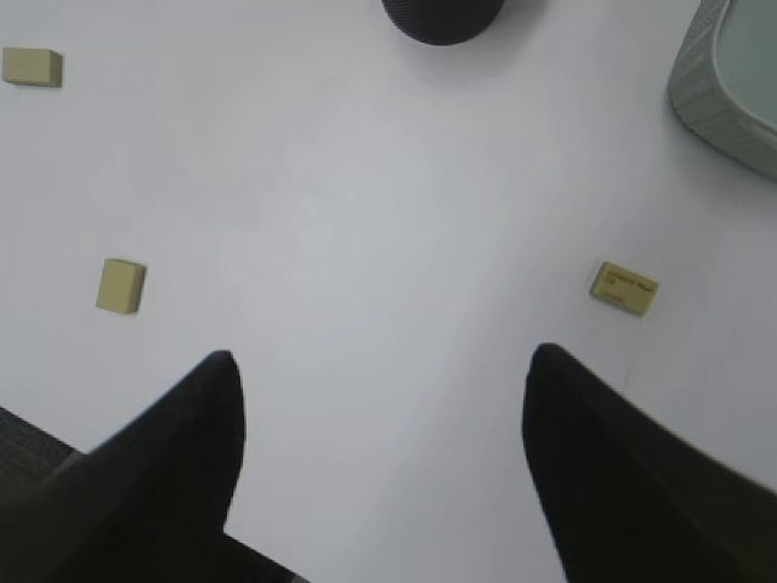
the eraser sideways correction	right: 14.2 cm
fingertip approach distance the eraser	20.7 cm
